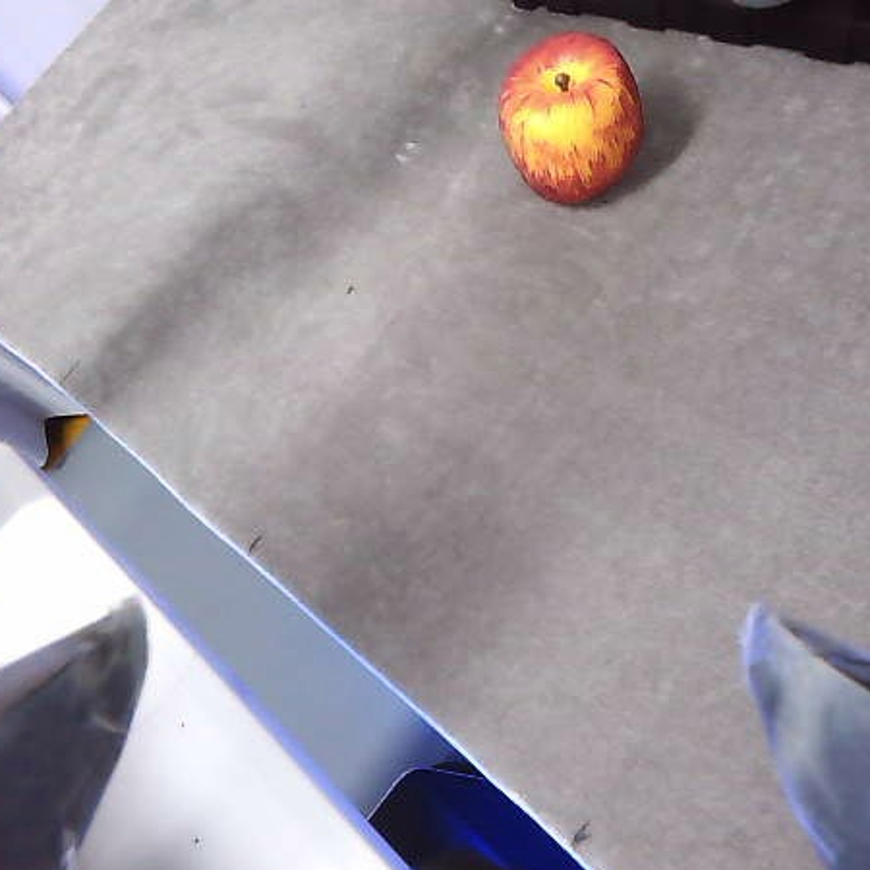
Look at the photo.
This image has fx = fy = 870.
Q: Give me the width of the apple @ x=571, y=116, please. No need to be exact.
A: ~7 centimetres
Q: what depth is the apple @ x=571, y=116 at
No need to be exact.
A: ~41 centimetres
